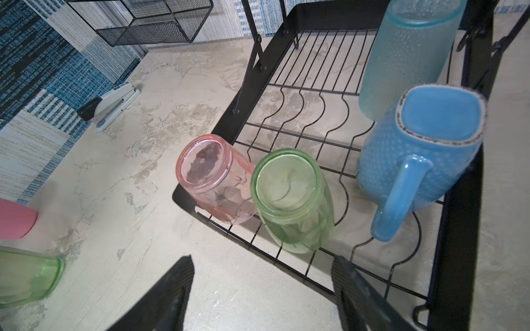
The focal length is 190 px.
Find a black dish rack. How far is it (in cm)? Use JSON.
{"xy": [459, 229], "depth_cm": 16.3}
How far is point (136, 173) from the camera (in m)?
0.392
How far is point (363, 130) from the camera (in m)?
0.269
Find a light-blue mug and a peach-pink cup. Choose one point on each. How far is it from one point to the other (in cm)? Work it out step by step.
Light-blue mug: pixel (424, 149), depth: about 12.9 cm
Peach-pink cup: pixel (212, 178), depth: about 18.4 cm
Difference across the image: about 16.3 cm
Depth difference = 18.4 - 12.9 = 5.5 cm
Straight-line distance = sqrt(difference across the image^2 + depth difference^2) = sqrt(16.3^2 + 5.5^2) = 17.2 cm
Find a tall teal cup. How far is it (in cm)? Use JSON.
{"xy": [407, 48], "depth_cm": 17.8}
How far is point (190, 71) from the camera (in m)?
0.515
